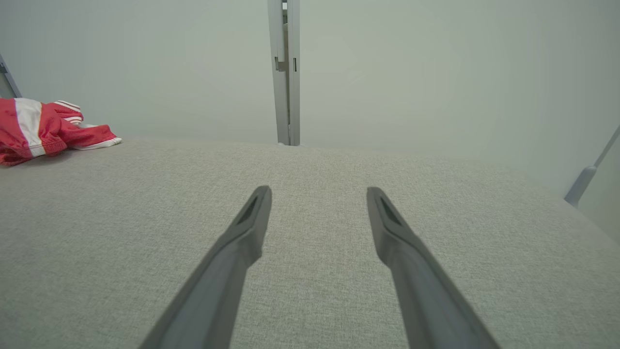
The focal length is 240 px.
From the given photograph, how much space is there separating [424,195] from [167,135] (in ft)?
2.750

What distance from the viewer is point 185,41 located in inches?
26.51

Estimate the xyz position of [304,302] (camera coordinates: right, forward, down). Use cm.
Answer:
(-0.4, 20.1, 10.8)

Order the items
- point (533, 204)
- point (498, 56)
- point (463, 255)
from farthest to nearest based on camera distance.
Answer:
point (498, 56)
point (533, 204)
point (463, 255)

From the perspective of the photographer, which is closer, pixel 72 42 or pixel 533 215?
pixel 533 215

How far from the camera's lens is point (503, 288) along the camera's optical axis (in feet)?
0.701

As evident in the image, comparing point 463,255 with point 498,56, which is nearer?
point 463,255

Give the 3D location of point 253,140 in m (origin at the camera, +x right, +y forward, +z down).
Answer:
(-0.189, 0.803, -0.112)

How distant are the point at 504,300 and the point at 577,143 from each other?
31.63 inches

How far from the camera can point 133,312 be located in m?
0.192

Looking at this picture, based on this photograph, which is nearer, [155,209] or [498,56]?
[155,209]

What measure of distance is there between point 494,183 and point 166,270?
45.9 centimetres

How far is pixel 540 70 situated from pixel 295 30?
0.651 metres

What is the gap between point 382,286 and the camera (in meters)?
0.213

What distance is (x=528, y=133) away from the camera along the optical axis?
0.679 m

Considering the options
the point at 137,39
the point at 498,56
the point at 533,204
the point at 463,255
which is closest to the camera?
the point at 463,255

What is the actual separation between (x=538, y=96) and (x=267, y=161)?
75.4 cm

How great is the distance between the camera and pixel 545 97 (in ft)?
2.050

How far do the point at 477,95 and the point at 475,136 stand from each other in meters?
0.123

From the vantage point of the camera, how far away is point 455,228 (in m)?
0.277

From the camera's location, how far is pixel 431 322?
5.7 cm

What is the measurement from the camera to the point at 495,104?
65.4cm

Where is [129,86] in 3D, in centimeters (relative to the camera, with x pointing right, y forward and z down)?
(-59.0, 76.1, -28.6)
